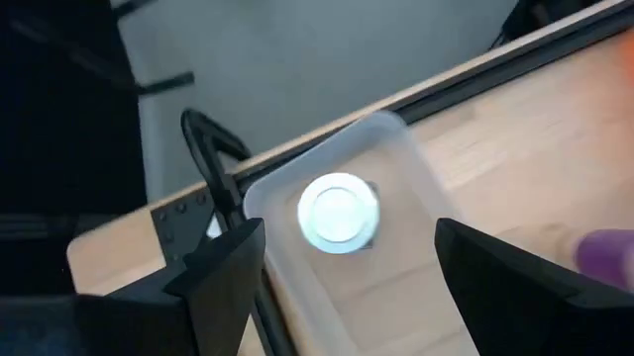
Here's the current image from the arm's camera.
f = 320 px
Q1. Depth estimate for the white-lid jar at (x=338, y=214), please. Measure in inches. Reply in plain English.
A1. Seen from the camera, the white-lid jar at (x=338, y=214) lies at a depth of 7.2 inches.

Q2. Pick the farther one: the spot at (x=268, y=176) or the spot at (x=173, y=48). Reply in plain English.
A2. In terms of distance to the camera, between the spot at (x=268, y=176) and the spot at (x=173, y=48) the larger belongs to the spot at (x=173, y=48).

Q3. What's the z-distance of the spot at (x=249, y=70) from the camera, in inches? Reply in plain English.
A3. The camera is separated from the spot at (x=249, y=70) by 48.4 inches.

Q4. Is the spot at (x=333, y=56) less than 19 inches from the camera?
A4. nope

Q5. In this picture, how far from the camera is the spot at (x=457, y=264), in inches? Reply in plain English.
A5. Relative to the camera, the spot at (x=457, y=264) sits at a depth of 3.6 inches.

